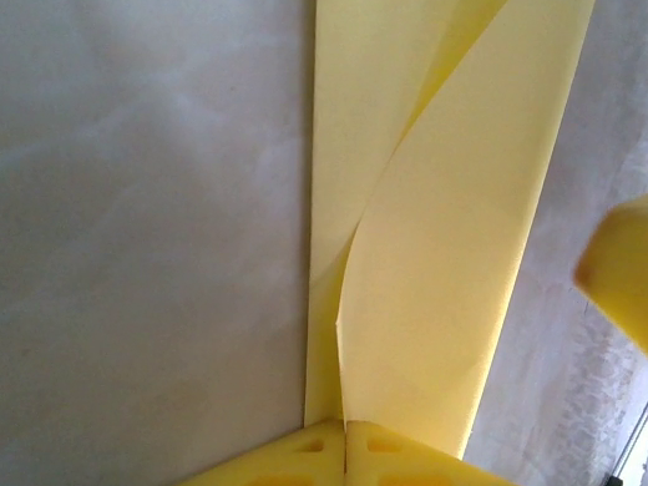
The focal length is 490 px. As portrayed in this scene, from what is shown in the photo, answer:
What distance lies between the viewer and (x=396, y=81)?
8.3 cm

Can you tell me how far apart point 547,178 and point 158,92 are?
126 mm

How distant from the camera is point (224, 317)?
0.07 metres

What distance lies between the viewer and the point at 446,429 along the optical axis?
4.31 inches

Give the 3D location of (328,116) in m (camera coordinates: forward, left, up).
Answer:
(0.075, -0.001, 0.019)

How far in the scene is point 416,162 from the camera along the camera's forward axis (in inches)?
3.53

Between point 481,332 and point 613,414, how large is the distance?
303mm

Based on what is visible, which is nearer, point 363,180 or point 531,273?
point 363,180

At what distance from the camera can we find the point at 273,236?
0.240 ft

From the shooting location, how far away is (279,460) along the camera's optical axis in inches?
2.88

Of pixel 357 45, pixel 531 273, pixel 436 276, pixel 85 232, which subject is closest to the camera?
pixel 85 232

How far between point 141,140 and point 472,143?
0.213 ft

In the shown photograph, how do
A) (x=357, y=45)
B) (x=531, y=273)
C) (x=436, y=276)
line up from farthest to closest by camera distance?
(x=531, y=273), (x=436, y=276), (x=357, y=45)

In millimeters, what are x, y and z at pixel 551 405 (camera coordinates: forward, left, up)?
(208, -100, -71)

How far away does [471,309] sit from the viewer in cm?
10.6

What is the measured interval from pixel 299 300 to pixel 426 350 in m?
0.04

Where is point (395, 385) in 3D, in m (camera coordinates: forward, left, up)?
(0.097, -0.014, -0.029)

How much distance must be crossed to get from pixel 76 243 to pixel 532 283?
0.466 ft

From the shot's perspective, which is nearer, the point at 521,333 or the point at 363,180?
the point at 363,180

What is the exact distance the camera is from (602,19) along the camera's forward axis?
0.506ft

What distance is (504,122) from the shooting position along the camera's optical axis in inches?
3.97

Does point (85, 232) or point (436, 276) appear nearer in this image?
point (85, 232)
